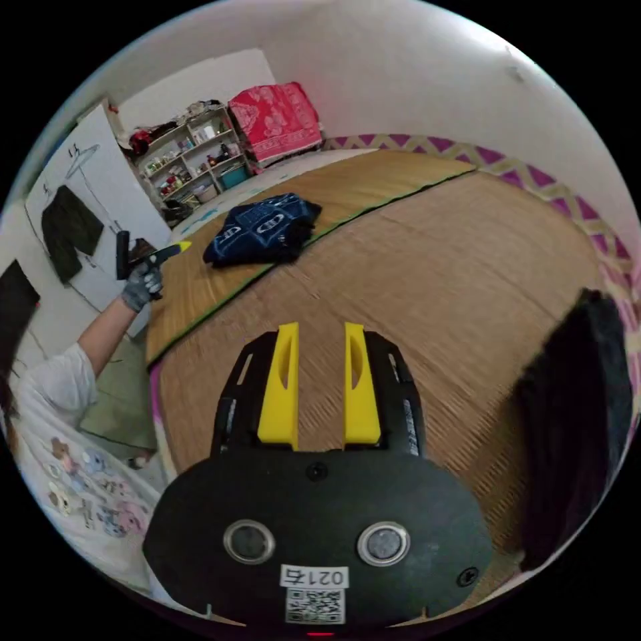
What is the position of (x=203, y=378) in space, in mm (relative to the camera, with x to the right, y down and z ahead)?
(-230, 103, 319)

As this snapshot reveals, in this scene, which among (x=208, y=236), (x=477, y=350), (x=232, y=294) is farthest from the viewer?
(x=208, y=236)

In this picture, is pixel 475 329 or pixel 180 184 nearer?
pixel 475 329

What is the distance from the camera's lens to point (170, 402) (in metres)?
0.306

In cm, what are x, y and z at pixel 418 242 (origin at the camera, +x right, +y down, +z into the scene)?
(23.3, -19.8, 38.9)

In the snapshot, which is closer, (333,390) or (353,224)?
(333,390)

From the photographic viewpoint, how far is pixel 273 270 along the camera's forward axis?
17.53 inches

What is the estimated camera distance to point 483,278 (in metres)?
0.297

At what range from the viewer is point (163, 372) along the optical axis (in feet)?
1.168

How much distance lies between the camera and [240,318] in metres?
0.382

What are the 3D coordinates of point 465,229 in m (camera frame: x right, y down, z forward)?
(0.395, -0.266, 0.388)

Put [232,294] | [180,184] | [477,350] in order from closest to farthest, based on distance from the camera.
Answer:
[477,350] → [232,294] → [180,184]

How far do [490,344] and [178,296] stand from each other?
0.814 metres

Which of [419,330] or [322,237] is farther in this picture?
[322,237]

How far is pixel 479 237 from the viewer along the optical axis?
0.362 m

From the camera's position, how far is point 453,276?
317 mm

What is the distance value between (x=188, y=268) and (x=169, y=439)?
24.57 inches

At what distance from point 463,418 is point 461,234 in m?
0.445

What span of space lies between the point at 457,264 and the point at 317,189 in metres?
0.714

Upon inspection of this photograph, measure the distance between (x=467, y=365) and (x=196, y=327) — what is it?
55.8cm

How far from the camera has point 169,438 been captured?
0.858 feet

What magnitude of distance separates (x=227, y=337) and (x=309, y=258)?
26.3cm

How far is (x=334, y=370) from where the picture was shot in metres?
0.276
